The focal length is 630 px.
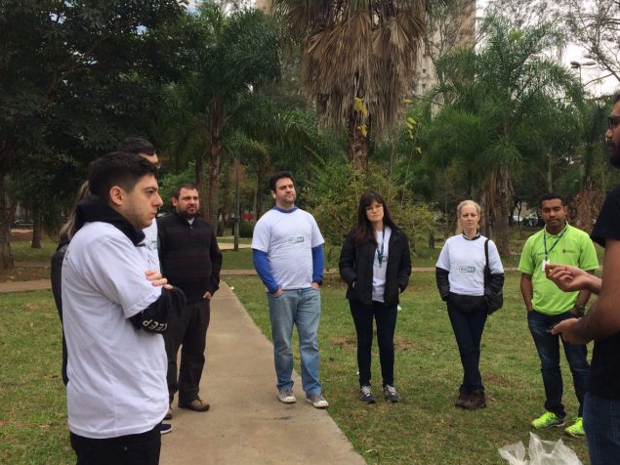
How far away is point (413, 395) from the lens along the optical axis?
595 cm

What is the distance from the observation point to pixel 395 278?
5575 mm

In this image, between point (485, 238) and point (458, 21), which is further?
point (458, 21)

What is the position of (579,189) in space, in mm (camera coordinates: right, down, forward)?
(15580, -2509, 35357)

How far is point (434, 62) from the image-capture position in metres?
21.9

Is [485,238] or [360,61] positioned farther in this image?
[360,61]

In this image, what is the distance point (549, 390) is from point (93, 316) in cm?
391

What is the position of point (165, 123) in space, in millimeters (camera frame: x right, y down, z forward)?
(-4263, -3233, 18808)

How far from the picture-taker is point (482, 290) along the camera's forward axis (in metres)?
5.37

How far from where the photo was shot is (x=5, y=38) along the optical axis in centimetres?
1392

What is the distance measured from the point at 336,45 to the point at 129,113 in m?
5.51

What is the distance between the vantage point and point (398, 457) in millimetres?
4412

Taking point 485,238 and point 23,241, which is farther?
point 23,241

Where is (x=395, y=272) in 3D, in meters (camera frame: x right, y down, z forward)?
(0.77, 0.35, 5.59)

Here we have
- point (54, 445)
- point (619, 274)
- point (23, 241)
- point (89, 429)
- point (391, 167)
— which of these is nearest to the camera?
point (619, 274)

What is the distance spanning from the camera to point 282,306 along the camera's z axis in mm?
5491

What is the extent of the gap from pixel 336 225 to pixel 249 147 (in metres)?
10.5

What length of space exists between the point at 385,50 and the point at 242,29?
6348mm

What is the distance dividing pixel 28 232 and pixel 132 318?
52671mm

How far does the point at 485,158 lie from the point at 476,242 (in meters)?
16.7

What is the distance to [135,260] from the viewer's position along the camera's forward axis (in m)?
2.36

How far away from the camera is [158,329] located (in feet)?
7.88

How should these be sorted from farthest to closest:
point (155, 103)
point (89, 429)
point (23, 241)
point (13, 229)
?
point (13, 229)
point (23, 241)
point (155, 103)
point (89, 429)
